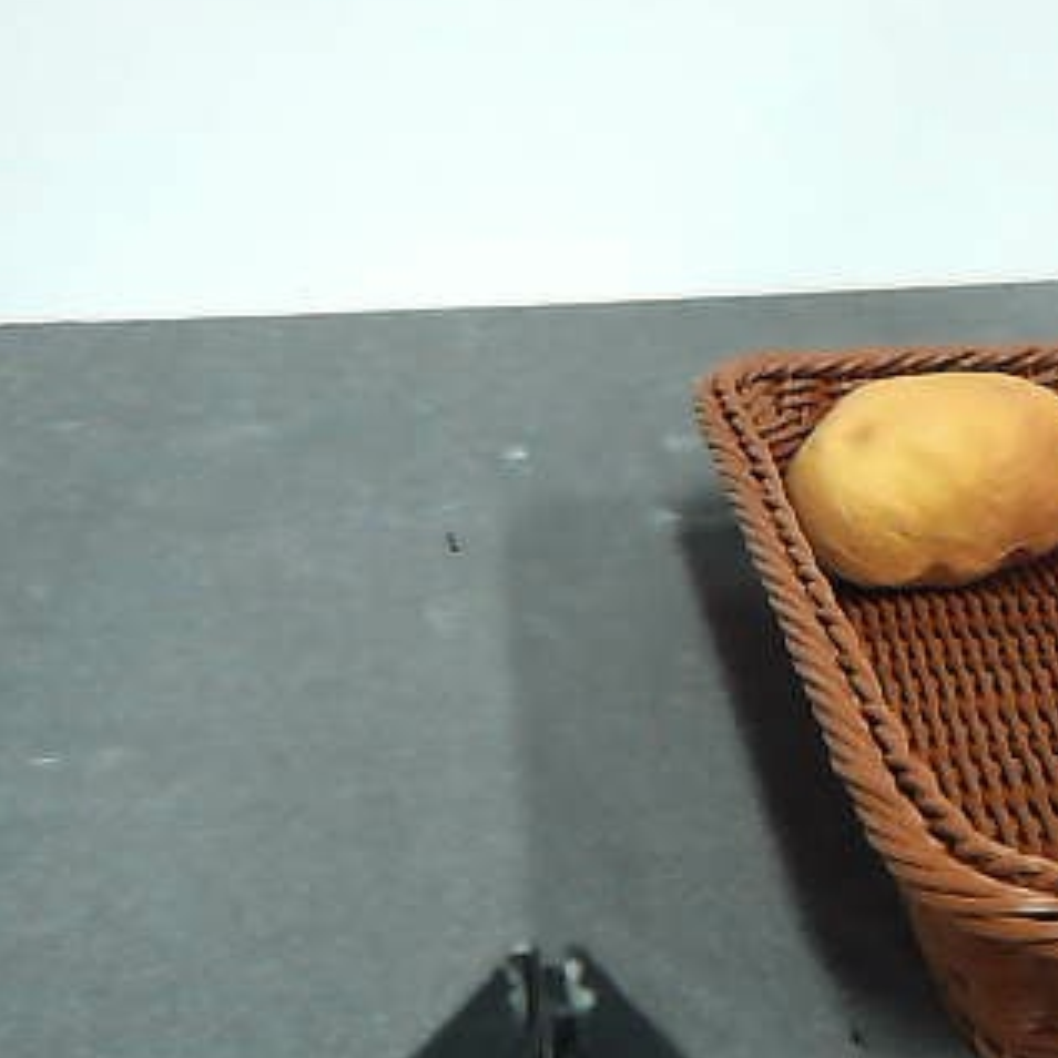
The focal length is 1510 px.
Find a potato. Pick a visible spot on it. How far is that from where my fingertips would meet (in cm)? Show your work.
Where the fingertips would meet: pixel (546, 999), depth ≈ 13.3 cm
Potato: pixel (946, 477), depth ≈ 42.5 cm
Forward = object depth - fingertip depth = 42.5 - 13.3 = 29.2 cm
Right of the fingertips ≈ 11.2 cm
Down from the fingertips ≈ -8.8 cm
Straight-line distance = √(forward² + right² + down²) = √(29.2² + 11.2² + (-8.8)²) = 32.5 cm
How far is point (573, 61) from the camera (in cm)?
68.7
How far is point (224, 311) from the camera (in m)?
0.731
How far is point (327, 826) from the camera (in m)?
0.373
